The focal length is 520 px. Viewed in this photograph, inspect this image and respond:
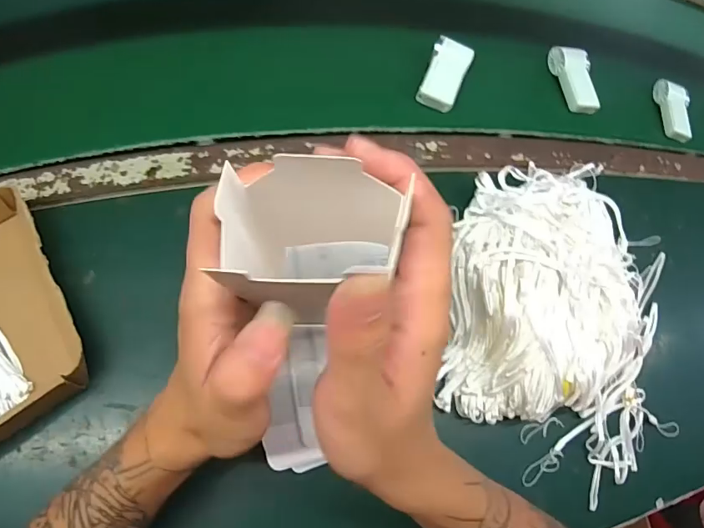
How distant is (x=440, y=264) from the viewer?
19.6cm

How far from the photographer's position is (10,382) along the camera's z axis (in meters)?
0.36

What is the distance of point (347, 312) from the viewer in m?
0.16

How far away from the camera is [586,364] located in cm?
41.7

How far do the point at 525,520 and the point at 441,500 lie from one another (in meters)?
0.10

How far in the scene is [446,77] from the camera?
21.15 inches

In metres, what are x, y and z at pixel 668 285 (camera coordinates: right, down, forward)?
(0.376, 0.017, 0.531)

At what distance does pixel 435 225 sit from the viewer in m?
0.19

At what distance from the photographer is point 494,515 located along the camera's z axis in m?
0.26

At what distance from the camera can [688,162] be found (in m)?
0.62

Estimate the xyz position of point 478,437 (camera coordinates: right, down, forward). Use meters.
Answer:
(0.114, 0.155, 0.436)

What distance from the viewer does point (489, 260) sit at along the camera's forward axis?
41.4 centimetres

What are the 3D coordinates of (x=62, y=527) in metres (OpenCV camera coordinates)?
(-0.187, 0.157, 0.254)

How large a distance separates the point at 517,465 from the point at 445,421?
0.09m
